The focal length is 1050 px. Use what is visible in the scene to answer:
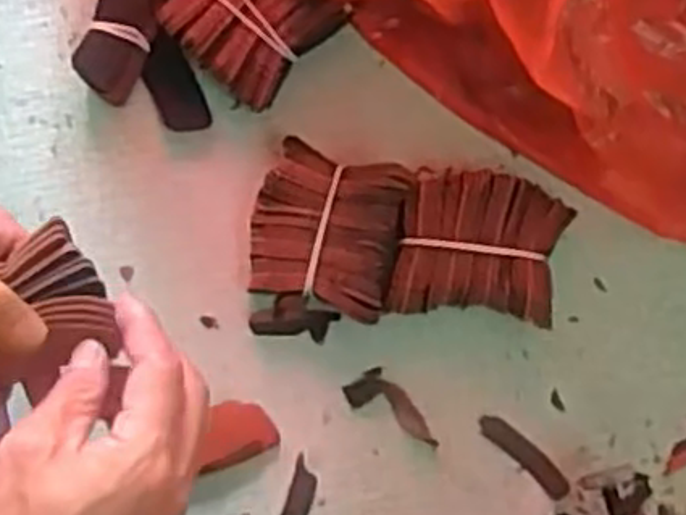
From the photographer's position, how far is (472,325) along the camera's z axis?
1.815 ft

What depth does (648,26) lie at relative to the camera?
48.2 centimetres

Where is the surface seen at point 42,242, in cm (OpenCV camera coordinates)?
(-12.9, -0.6, 44.9)

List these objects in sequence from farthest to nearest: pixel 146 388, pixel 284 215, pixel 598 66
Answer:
pixel 284 215
pixel 598 66
pixel 146 388

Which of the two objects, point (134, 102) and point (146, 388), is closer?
point (146, 388)

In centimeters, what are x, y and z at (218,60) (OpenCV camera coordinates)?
(-6.4, -10.2, 53.8)

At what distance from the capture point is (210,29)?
1.754ft

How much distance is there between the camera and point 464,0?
0.50 m

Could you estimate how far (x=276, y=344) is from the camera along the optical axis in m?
0.54

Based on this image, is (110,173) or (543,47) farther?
(110,173)

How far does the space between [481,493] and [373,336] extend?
0.10 meters

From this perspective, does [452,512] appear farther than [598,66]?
Yes

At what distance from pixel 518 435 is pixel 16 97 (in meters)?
0.32

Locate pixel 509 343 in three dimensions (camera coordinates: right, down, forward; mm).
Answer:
(87, 45, 553)

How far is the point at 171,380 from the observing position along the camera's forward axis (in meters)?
0.42

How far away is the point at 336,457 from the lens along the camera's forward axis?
0.54 m

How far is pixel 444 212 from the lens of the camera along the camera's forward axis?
530 millimetres

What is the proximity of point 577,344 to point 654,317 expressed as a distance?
4.5 centimetres

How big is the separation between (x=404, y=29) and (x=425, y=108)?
0.146 ft

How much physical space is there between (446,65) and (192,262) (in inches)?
6.75

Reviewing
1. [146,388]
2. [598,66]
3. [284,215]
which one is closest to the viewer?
[146,388]

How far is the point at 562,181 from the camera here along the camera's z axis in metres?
0.56

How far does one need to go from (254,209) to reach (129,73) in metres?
0.10
